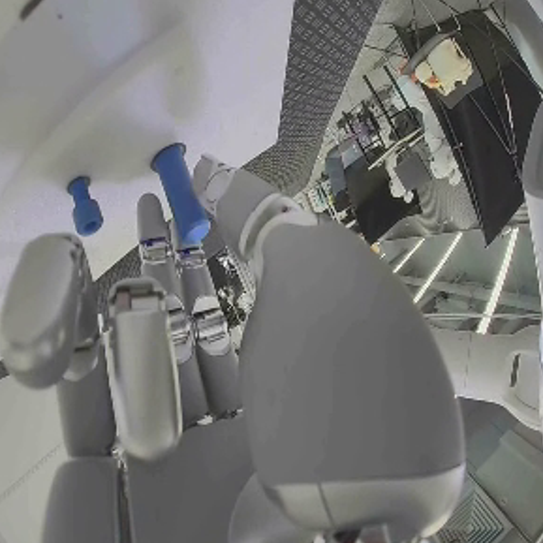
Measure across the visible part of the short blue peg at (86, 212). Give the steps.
Actual size ≈ 2.3 cm
Endpoints: (80, 176), (90, 234)
Size in the image = √((90 − 80)² + (234 − 176)²) = 59 px
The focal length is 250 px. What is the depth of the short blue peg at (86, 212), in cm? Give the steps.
Depth = focal length × actual size / size in the image = 250 × 2.3 / 59 = 9.7 cm
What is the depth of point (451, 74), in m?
0.97
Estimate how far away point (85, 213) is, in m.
0.09
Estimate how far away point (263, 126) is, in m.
0.19
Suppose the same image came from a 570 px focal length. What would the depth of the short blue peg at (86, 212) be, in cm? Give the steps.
Depth = focal length × actual size / size in the image = 570 × 2.3 / 59 = 22.2 cm
